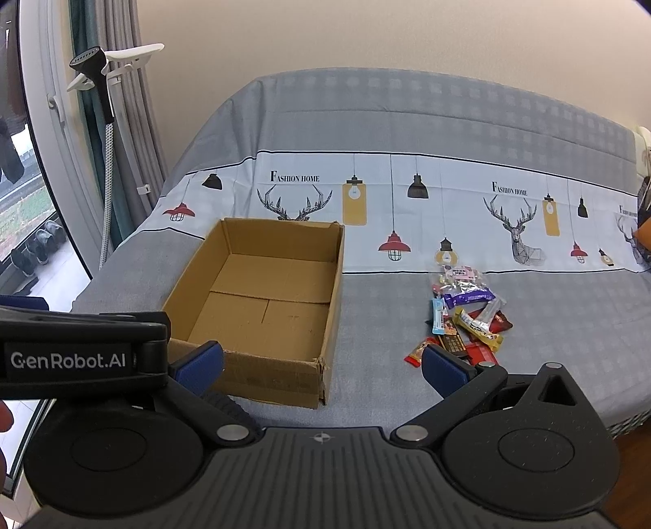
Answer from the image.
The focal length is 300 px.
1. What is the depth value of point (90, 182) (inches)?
Roughly 34.6 in.
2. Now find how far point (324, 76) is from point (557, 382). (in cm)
Roughly 91.3 cm.
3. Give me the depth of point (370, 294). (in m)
Roughly 0.669 m.
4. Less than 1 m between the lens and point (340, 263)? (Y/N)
Y.
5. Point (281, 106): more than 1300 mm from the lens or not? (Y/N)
N.
